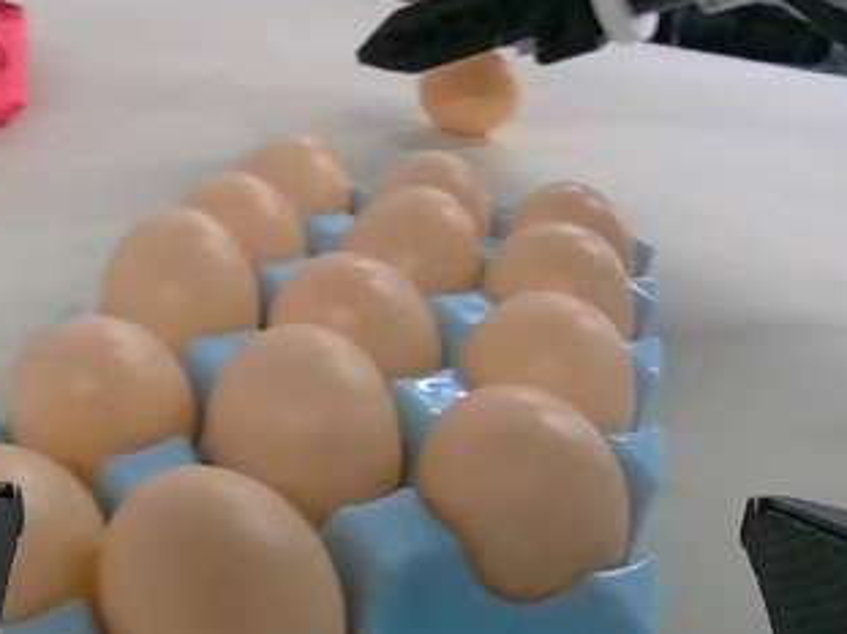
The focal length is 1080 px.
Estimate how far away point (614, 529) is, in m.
0.17
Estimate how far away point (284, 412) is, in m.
0.18
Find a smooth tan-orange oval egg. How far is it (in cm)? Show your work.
Location: (300, 412)
Opposite edges: (226, 368), (399, 472)
Size in the image = √((399 − 226)² + (472 − 368)²) = 202 px
True size ≈ 3.5 cm
Distance from the camera = focal length × true size ÷ size in the image = 1080 × 3.5 ÷ 202 = 18.7 cm
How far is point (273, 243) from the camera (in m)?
0.26
